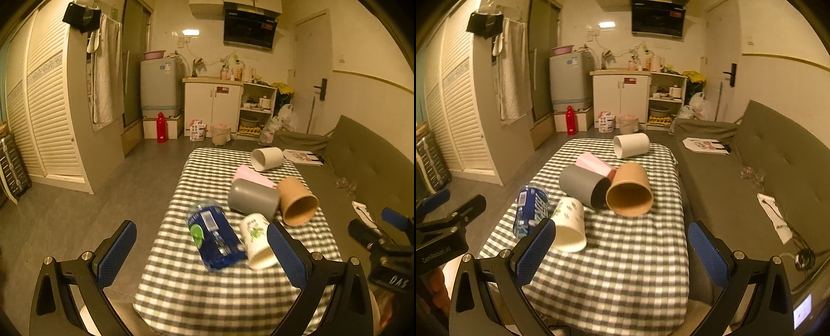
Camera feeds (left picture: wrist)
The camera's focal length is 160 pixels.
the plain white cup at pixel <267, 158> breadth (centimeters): 7
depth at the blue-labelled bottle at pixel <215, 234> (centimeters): 22
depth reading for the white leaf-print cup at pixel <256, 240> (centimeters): 22
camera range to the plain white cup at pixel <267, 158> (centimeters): 45
